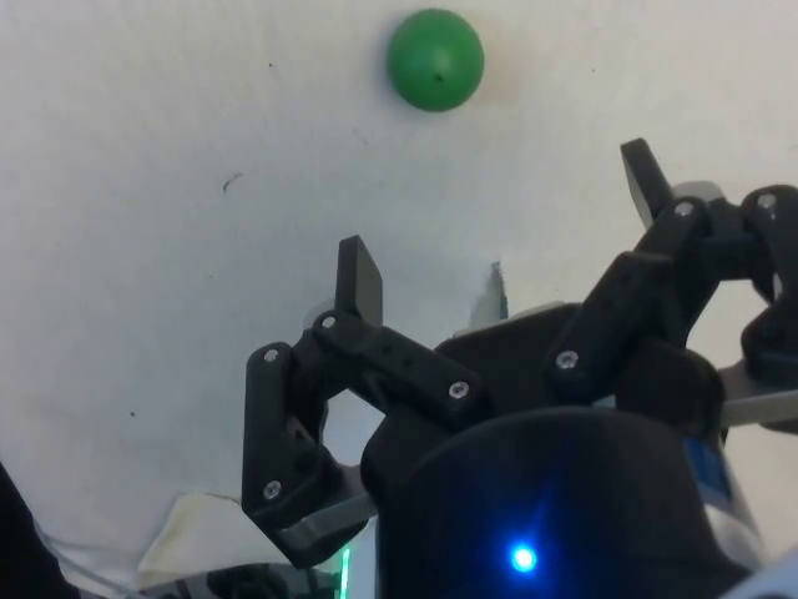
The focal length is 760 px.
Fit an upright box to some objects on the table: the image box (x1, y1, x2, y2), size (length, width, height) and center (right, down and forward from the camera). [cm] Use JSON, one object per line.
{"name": "green ball", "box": [387, 9, 484, 111], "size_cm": [4.0, 3.8, 3.9], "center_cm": [1.7, -11.2, 34.8]}

